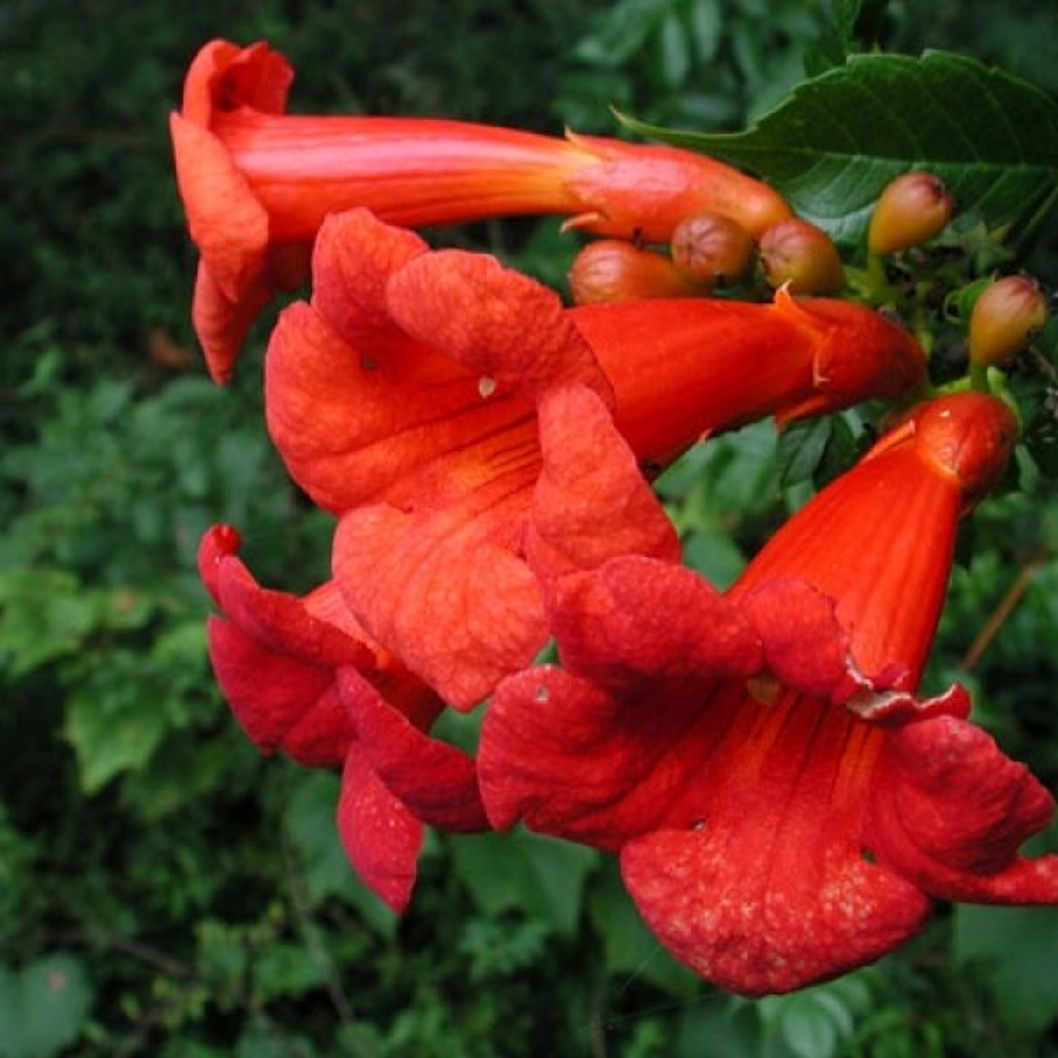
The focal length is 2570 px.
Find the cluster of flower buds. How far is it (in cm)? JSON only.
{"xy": [709, 261], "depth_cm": 27.8}
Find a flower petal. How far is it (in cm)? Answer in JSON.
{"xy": [766, 905], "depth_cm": 23.7}
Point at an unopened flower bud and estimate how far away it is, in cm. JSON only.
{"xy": [625, 274], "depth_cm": 28.1}
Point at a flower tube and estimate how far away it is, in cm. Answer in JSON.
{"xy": [476, 406], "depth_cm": 27.2}
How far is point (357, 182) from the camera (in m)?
0.291
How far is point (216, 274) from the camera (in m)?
0.281
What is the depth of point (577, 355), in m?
0.235
